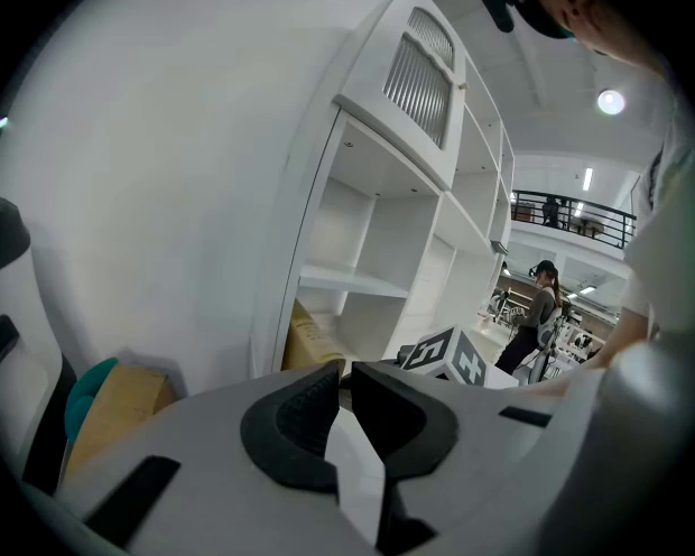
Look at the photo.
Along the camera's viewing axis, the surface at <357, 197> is 487 mm out.
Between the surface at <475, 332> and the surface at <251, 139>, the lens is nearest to the surface at <251, 139>.
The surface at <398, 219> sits 427 mm from the camera.
